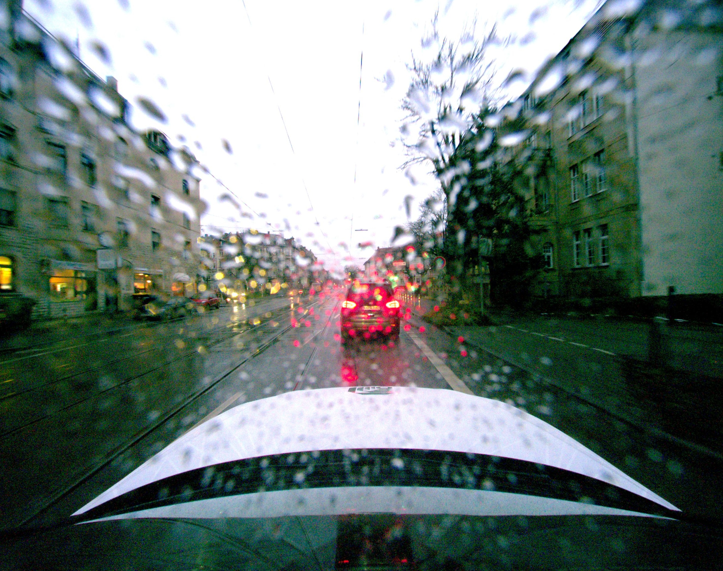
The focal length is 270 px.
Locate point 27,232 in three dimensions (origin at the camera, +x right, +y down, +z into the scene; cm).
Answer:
(-1911, -286, 1526)

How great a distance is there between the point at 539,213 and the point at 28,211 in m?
29.6

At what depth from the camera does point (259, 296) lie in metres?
50.5

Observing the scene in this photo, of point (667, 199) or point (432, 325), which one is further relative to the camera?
point (667, 199)

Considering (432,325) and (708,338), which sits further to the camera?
(432,325)

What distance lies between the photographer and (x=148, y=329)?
53.3ft

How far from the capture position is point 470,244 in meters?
15.6

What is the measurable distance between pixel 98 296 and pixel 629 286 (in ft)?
108

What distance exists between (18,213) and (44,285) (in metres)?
4.06

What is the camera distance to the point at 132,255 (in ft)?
74.7

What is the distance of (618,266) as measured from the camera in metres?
14.0

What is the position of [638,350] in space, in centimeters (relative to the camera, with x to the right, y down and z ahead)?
(564, 137, 561)

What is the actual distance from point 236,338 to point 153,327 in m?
11.8

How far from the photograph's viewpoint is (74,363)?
20.6 feet

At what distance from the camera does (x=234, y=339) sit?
842 cm

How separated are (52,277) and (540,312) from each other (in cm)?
2693

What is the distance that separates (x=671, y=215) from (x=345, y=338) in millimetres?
17540

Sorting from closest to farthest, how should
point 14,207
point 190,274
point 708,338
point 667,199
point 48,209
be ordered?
point 708,338 → point 667,199 → point 14,207 → point 48,209 → point 190,274

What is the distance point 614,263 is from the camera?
46.6 ft

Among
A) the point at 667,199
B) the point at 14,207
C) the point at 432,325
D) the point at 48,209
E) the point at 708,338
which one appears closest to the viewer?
the point at 708,338

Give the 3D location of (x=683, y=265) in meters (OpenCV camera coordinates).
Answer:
(15.84, -0.90, 13.51)

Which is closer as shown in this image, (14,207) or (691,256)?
(691,256)

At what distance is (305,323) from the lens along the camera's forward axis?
42555 mm
